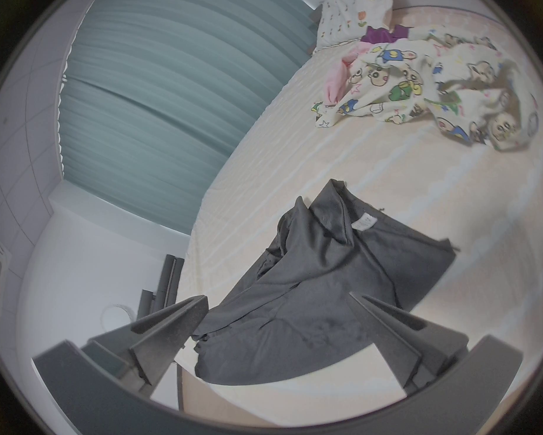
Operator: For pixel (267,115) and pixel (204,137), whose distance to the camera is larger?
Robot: Pixel (204,137)
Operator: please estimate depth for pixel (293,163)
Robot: Roughly 366mm
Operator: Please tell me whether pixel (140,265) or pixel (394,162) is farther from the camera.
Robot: Pixel (140,265)
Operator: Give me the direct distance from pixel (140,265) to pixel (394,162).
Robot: Roughly 2708mm
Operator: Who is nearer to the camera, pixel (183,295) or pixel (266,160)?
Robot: Pixel (266,160)
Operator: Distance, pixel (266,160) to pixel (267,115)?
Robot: Roughly 535mm
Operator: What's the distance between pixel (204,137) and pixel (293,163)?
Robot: Roughly 1424mm
